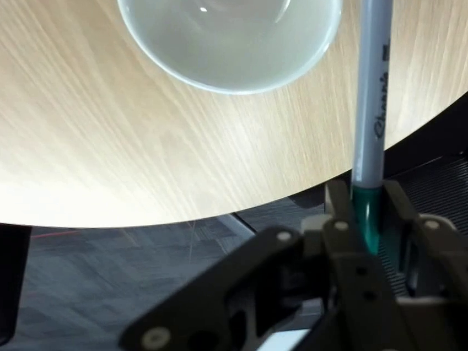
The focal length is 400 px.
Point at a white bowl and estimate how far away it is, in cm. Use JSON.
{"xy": [232, 24], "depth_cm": 29.7}
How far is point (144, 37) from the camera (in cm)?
25.2
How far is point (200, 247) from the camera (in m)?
2.33
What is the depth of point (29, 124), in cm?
39.0
